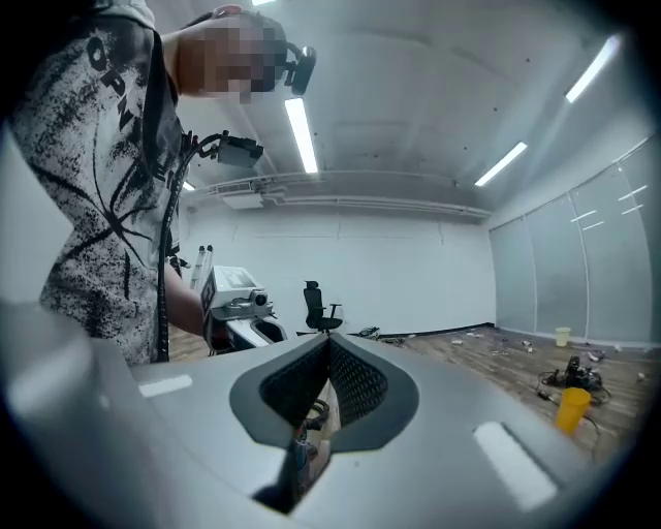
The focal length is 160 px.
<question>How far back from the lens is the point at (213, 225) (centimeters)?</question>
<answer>381.3 cm.</answer>
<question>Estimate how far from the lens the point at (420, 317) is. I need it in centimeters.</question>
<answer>I'd say 303.2 cm.</answer>
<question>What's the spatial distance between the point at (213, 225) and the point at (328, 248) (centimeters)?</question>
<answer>~342.8 cm</answer>
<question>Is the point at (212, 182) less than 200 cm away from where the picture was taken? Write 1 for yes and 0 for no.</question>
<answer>0</answer>
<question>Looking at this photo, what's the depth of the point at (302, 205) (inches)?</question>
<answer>That's 145.9 in.</answer>
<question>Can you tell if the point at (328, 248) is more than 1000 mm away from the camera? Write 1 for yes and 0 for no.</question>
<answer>1</answer>
